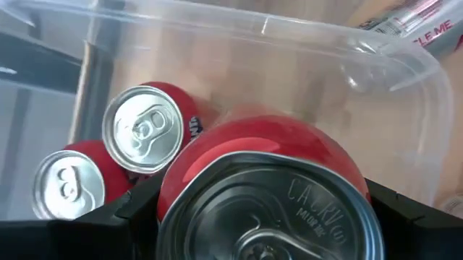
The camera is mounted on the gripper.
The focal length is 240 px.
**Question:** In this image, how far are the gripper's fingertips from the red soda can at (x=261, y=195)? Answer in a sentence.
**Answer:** Measured from the fingertips, the red soda can at (x=261, y=195) is 4 centimeters away.

